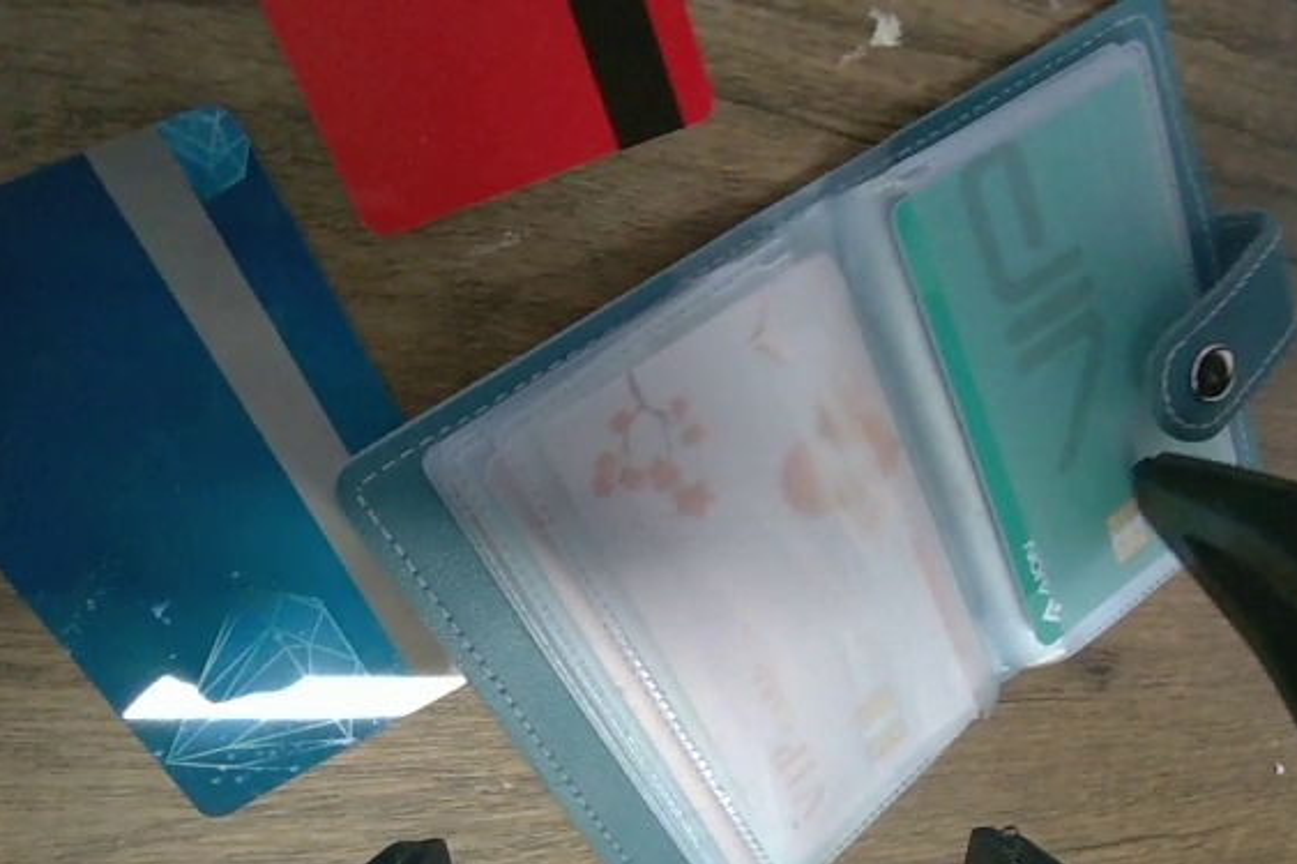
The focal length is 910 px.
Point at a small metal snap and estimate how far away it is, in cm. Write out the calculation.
Location: (1215, 367)
Endpoints: (1208, 402), (1218, 343)
Apparent size = √((1218 - 1208)² + (402 - 343)²) = 60 px
Actual size ≈ 1.0 cm
Depth = focal length × actual size / apparent size = 910 × 1.0 / 60 = 15.2 cm
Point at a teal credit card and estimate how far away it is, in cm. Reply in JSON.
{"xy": [1042, 231], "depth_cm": 14.5}
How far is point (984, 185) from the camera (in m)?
0.139
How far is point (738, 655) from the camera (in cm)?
14.1
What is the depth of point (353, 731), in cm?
13.9
